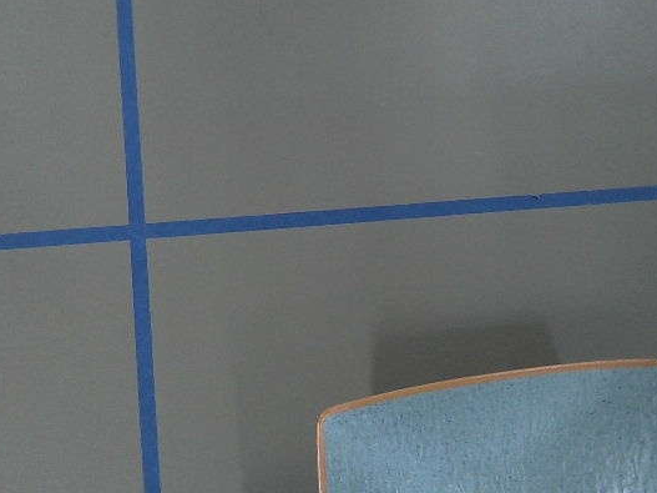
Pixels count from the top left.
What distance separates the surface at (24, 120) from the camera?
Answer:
38.4 cm
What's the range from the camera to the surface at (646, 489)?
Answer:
32.5 cm
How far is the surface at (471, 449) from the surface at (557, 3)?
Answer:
31.8 cm
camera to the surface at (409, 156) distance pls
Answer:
39.8 cm
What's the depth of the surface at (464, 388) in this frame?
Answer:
32.0 cm
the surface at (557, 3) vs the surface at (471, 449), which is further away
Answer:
The surface at (557, 3)
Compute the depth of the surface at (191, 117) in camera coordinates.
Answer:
39.1 cm
